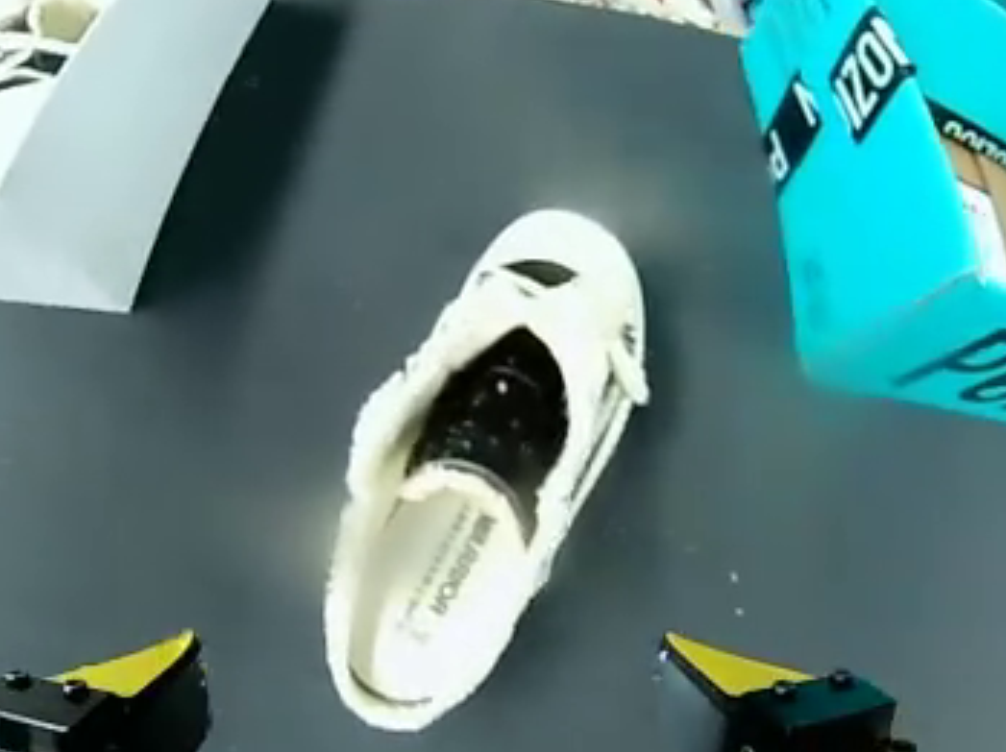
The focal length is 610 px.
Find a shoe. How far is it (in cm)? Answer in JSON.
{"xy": [479, 491], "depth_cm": 22.0}
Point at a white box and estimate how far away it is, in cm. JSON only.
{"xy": [87, 99], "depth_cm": 24.0}
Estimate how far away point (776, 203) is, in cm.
33.8
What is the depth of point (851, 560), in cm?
29.2
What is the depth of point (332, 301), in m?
0.332
